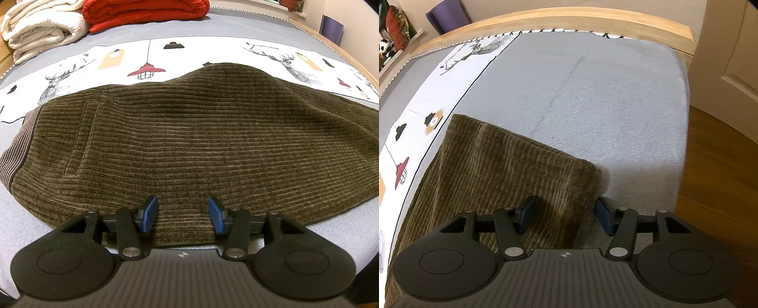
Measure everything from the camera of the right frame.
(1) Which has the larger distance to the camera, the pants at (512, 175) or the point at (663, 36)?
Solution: The point at (663, 36)
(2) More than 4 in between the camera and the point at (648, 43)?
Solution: Yes
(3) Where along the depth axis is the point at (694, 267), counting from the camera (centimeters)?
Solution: Approximately 4.0 cm
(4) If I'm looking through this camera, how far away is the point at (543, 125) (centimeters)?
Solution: Approximately 20.0 cm
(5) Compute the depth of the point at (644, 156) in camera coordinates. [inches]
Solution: Approximately 6.4 in
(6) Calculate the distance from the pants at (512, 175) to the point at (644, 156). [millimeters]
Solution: Approximately 130 mm
